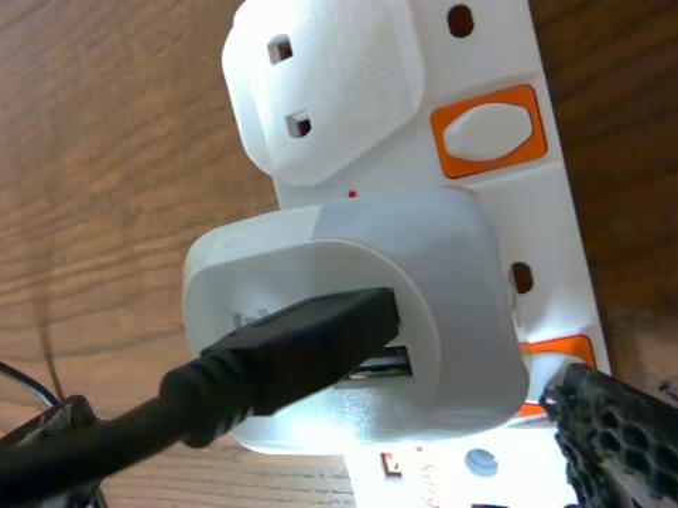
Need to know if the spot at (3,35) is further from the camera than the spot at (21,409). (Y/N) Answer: N.
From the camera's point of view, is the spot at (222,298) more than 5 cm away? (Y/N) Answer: Y.
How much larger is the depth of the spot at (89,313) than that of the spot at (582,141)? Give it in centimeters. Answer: Around 8.4 cm.
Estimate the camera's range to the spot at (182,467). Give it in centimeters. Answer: Around 18.6 cm.
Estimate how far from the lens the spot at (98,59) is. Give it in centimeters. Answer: Around 16.8 cm.
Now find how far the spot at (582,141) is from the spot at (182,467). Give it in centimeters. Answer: Around 18.4 cm.
